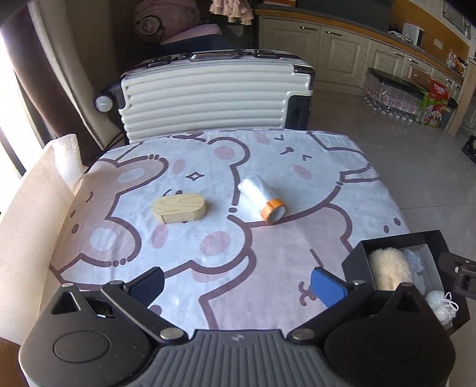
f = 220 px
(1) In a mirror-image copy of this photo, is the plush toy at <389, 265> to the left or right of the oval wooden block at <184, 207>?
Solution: Left
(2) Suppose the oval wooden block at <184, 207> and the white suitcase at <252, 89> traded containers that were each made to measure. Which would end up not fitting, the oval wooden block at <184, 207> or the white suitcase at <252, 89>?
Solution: The white suitcase
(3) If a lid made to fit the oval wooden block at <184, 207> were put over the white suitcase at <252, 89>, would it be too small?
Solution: Yes
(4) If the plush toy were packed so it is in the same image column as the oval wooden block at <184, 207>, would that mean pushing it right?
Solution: No
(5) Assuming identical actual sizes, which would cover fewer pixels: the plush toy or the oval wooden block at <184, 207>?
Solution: The oval wooden block
